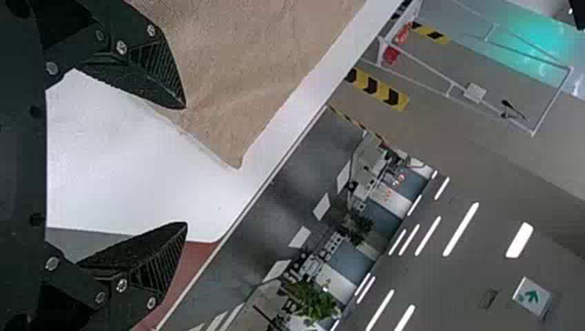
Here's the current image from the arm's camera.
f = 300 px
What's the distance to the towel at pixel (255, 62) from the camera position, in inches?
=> about 15.2 in
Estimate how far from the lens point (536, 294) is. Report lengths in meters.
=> about 2.565 m
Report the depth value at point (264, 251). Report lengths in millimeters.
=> about 5022 mm
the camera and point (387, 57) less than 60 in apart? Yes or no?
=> no
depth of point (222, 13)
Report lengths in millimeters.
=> about 301 mm
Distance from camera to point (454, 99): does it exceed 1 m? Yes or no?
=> yes
